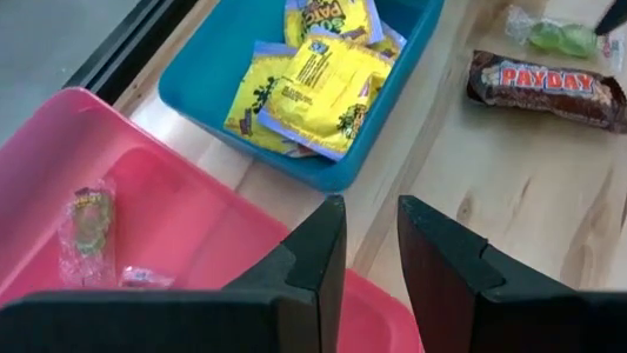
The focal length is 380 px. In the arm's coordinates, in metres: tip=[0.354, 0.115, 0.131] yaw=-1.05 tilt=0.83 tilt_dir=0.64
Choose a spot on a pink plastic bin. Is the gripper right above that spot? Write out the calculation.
Pink plastic bin: pixel (186, 221)
Spot straight below the gripper: (382, 277)
Error right in the image ≈ -0.130 m
Error up in the image ≈ 0.037 m
Image right, in the arm's axes = (cos(yaw), sin(yaw)) = (cos(-1.05), sin(-1.05)) = (0.498, -0.867)
Image up, in the arm's axes = (-sin(yaw), cos(yaw)) = (0.867, 0.498)
Move = error right * image right + error up * image up = -0.130 * (0.498, -0.867) + 0.037 * (0.867, 0.498) = (-0.033, 0.131) m
Goal = tip + move = (0.354, 0.115) + (-0.033, 0.131) = (0.321, 0.246) m
Distance to move = sqrt((-0.033)^2 + 0.131^2) = 0.135 m
Lined up (within 0.02 m)? 0.135 >= 0.02, so no
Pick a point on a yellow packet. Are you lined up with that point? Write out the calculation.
Yellow packet: pixel (314, 111)
Spot straight below the gripper: (382, 277)
Error right in the image ≈ -0.039 m
Error up in the image ≈ 0.102 m
Image right, in the arm's axes = (cos(yaw), sin(yaw)) = (cos(-1.05), sin(-1.05)) = (0.498, -0.867)
Image up, in the arm's axes = (-sin(yaw), cos(yaw)) = (0.867, 0.498)
Move = error right * image right + error up * image up = -0.039 * (0.498, -0.867) + 0.102 * (0.867, 0.498) = (0.069, 0.085) m
Goal = tip + move = (0.354, 0.115) + (0.069, 0.085) = (0.423, 0.200) m
Distance to move = sqrt(0.069^2 + 0.085^2) = 0.109 m
Lined up (within 0.02 m)? 0.109 >= 0.02, so no
